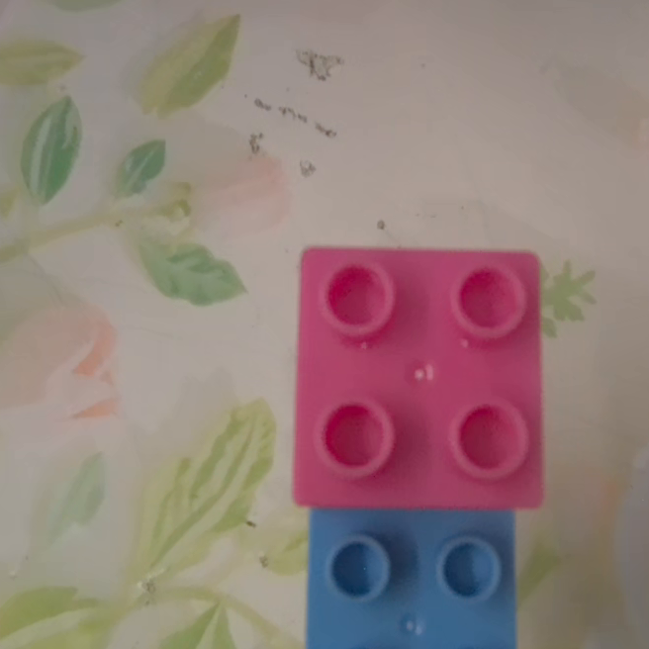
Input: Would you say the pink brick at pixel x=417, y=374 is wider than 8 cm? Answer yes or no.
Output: No.
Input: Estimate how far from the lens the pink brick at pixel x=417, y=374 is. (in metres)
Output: Looking through the camera, the pink brick at pixel x=417, y=374 is about 0.097 m away.
